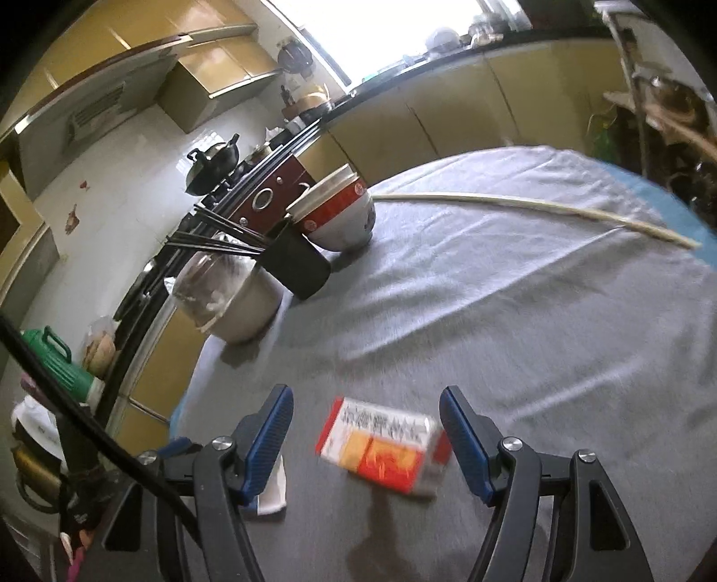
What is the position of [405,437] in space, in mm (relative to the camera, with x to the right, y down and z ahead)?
(26, 73, 154)

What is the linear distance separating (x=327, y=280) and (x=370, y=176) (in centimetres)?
115.1

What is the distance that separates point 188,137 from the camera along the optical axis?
3.521ft

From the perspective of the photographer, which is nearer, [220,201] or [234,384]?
[234,384]

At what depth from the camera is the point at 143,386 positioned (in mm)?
477

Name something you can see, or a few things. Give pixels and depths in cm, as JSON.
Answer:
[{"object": "red-and-orange box", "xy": [381, 450], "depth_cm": 15.7}]

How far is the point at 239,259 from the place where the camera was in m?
0.390

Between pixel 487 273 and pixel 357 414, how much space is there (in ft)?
0.588

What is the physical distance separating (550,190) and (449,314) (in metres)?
0.214

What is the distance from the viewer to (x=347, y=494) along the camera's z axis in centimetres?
19.5

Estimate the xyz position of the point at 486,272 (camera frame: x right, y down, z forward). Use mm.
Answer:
(121, -42, 250)

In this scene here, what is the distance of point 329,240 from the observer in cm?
37.5

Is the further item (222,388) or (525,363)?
(222,388)

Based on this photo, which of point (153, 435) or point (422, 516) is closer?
point (422, 516)

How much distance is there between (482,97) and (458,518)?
1.358 m

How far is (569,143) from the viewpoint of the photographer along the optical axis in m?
0.817

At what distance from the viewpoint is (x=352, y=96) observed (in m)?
1.102

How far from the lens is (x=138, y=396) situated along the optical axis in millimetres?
461
